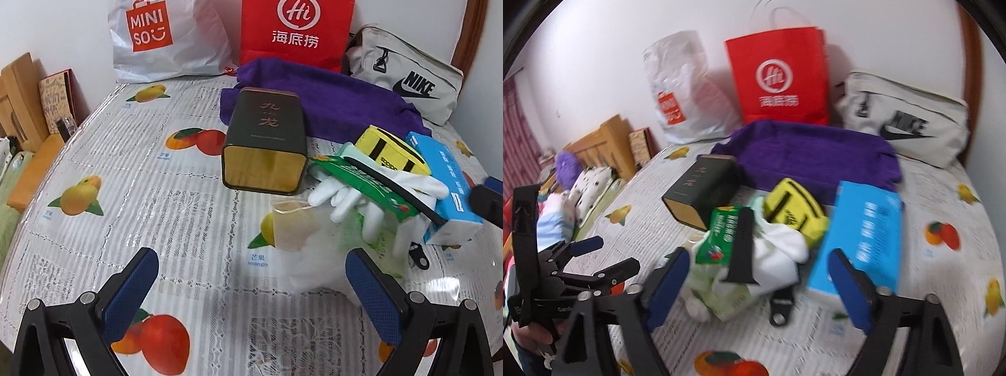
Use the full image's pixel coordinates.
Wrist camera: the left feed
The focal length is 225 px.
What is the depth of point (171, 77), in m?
0.390
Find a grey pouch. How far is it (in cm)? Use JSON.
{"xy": [406, 79], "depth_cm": 38.1}
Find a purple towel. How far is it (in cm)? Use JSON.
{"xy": [329, 97], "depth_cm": 39.9}
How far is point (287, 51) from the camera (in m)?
0.407
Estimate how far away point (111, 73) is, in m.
0.511
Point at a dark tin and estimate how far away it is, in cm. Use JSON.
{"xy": [267, 140], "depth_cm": 19.8}
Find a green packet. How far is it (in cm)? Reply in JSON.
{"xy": [359, 180], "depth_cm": 18.2}
